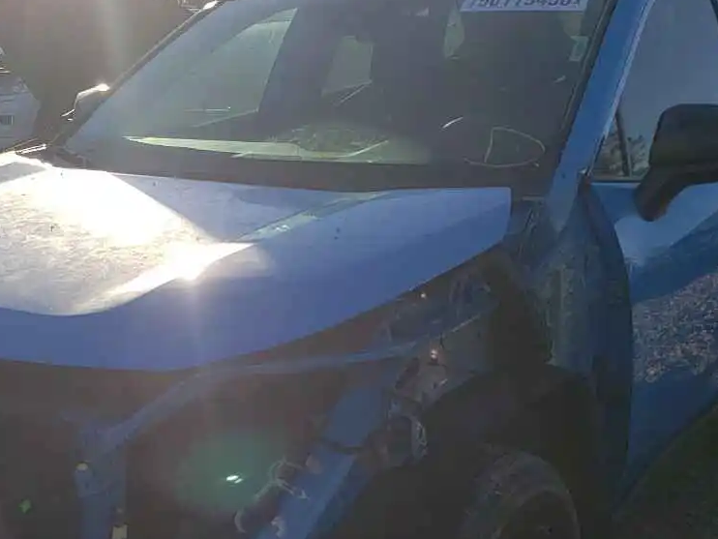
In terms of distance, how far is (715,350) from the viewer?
3642 mm

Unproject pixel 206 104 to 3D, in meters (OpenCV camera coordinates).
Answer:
(-0.49, -0.52, 3.73)

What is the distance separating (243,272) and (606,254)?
3.59 feet

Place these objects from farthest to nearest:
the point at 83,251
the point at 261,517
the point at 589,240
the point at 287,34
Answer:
the point at 287,34
the point at 589,240
the point at 83,251
the point at 261,517

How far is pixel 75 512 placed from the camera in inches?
78.3

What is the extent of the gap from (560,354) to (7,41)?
12.3 meters

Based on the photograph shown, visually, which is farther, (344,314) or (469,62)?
(469,62)

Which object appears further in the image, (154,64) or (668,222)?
(154,64)

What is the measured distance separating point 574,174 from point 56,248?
128cm

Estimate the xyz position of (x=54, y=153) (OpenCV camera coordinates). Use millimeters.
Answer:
(-948, -365, 3598)

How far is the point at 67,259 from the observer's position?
237cm

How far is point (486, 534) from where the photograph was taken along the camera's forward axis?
95.1 inches

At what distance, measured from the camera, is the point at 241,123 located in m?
3.56

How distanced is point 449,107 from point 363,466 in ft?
4.52

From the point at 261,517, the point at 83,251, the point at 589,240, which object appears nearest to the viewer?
the point at 261,517

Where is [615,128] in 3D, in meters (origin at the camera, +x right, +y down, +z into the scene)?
(0.66, -0.36, 3.17)

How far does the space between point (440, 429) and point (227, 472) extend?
542 millimetres

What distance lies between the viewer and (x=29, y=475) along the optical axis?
2.03 meters

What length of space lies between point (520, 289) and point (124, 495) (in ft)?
3.46

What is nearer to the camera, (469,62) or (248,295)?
(248,295)

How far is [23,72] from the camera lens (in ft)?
43.9

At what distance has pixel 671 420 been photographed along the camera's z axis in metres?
3.46

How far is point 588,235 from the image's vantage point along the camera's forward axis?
116 inches
